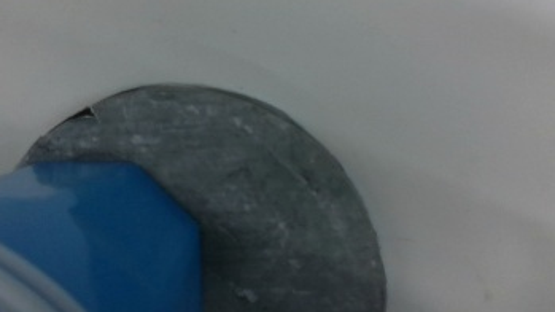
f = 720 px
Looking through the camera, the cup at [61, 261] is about 0.125 meters away.
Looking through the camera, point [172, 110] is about 0.156 meters away.
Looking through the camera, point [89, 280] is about 0.125 meters away.
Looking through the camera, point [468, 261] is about 0.163 meters away.
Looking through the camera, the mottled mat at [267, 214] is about 0.155 meters away.
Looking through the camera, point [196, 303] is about 0.156 meters away.
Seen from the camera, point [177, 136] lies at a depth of 0.155 meters.
